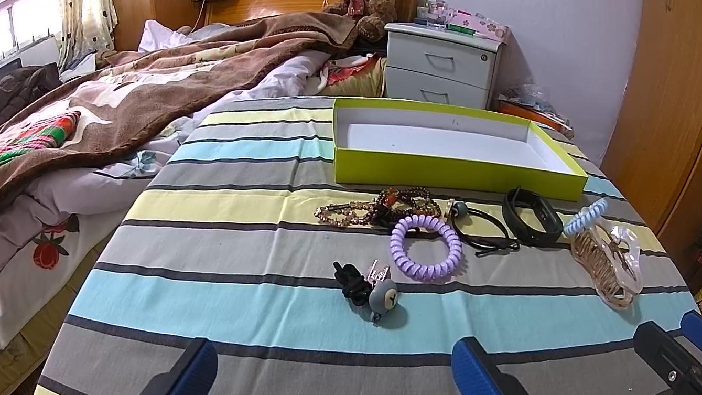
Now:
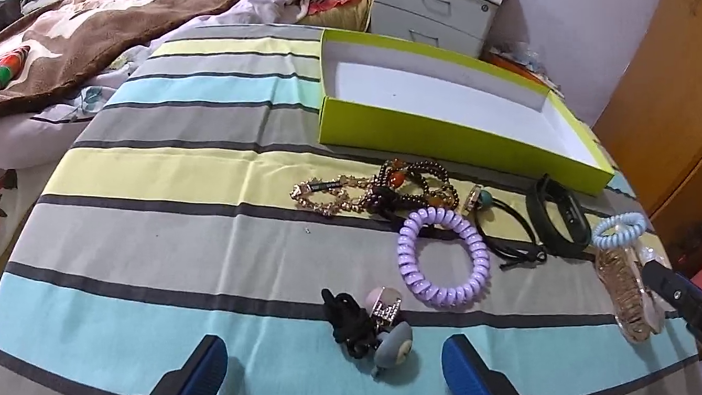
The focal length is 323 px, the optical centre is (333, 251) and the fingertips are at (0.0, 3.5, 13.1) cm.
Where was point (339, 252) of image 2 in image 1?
[349, 249]
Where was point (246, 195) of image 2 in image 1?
[284, 217]
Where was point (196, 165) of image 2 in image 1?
[247, 200]
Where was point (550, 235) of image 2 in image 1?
[521, 230]
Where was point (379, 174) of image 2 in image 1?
[377, 198]
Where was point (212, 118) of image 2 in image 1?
[255, 170]
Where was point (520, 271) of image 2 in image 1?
[495, 257]
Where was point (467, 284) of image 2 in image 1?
[444, 262]
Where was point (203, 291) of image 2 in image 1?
[254, 274]
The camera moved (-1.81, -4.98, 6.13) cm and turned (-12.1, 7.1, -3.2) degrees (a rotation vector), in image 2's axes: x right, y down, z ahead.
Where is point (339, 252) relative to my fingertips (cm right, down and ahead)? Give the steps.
Match in image 1: (349, 249)
Lens distortion: small
With the camera's turn undone = (349, 249) rotated by (12.1, -7.1, 3.2) degrees = (311, 179)
Shift in y = 179 - 252 = -73 px
Pixels from centre = 179 - 251 = -72 px
Depth = (focal length * move down - pixels from centre * move ahead) / shift = (323 * (-4.98) - (-72) * 6.13) / (-73) = (-1608.54 - (-441.36)) / (-73) = -1167.18 / (-73) = 16.0 cm
Right of the camera = (x - centre x) * depth / focal length = (339 - 333) * 16.0 / 323 = 0.3 cm
Down from the camera = (y - centre y) * depth / focal length = (252 - 251) * 16.0 / 323 = 0.0 cm
Offset = (right, down, depth) - fingertips = (0.3, 0.0, 16.0) - (0.0, 3.5, 13.1) = (0.3, -3.5, 2.9) cm
Between the fingers? no
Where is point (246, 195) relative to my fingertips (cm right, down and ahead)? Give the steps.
Match in image 1: (284, 217)
Lens distortion: small
With the camera's turn undone = (284, 217) rotated by (12.1, -7.1, 3.2) degrees = (243, 139)
Shift in y = 139 - 195 = -56 px
Pixels from centre = 139 - 251 = -112 px
Depth = (focal length * move down - pixels from centre * move ahead) / shift = (323 * (-4.98) - (-112) * 6.13) / (-56) = (-1608.54 - (-686.56)) / (-56) = -921.98 / (-56) = 16.5 cm
Right of the camera ~ -4.6 cm
Down from the camera ~ -3.0 cm
Offset = (right, down, depth) - fingertips = (-4.6, -3.0, 16.5) - (0.0, 3.5, 13.1) = (-4.6, -6.5, 3.4) cm
Between the fingers? no
